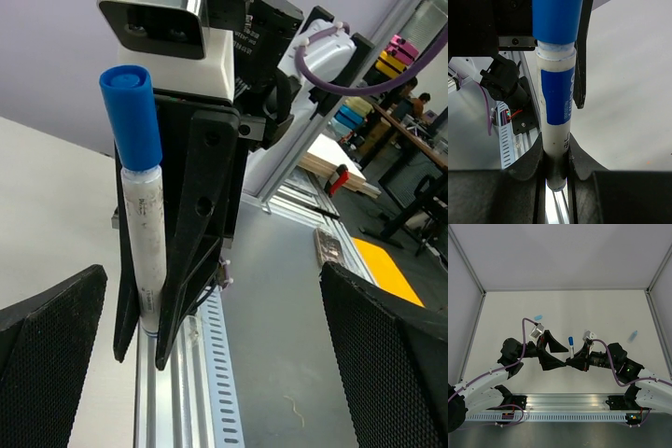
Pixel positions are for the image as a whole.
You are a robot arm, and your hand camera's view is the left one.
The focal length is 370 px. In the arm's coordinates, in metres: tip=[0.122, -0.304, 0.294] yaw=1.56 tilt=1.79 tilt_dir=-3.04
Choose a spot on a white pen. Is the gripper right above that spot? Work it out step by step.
White pen: at (144, 233)
Spot straight below the gripper: (167, 335)
Offset right in the picture ≈ -0.029 m
Offset up in the picture ≈ 0.005 m
Picture right, in the arm's axes = (cos(yaw), sin(yaw)) = (cos(1.56), sin(1.56)) = (0.011, 1.000)
Picture up, in the arm's axes = (-sin(yaw), cos(yaw)) = (-1.000, 0.011)
Move = offset right * picture right + offset up * picture up = -0.029 * (0.011, 1.000) + 0.005 * (-1.000, 0.011) = (-0.005, -0.029) m
New position = tip + move = (0.122, -0.304) + (-0.005, -0.029) = (0.117, -0.333) m
Length of the move = sqrt((-0.005)^2 + (-0.029)^2) = 0.029 m
Lined up (within 0.02 m)? 0.029 >= 0.02, so no
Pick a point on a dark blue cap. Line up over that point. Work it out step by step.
Dark blue cap: at (131, 117)
Spot straight below the gripper: (167, 335)
Offset right in the picture ≈ -0.049 m
Offset up in the picture ≈ -0.004 m
Picture right, in the arm's axes = (cos(yaw), sin(yaw)) = (cos(1.56), sin(1.56)) = (0.011, 1.000)
Picture up, in the arm's axes = (-sin(yaw), cos(yaw)) = (-1.000, 0.011)
Move = offset right * picture right + offset up * picture up = -0.049 * (0.011, 1.000) + (-0.004) * (-1.000, 0.011) = (0.003, -0.049) m
New position = tip + move = (0.122, -0.304) + (0.003, -0.049) = (0.125, -0.353) m
Length of the move = sqrt(0.003^2 + (-0.049)^2) = 0.049 m
Lined up before moving (within 0.02 m)? 0.049 >= 0.02, so no
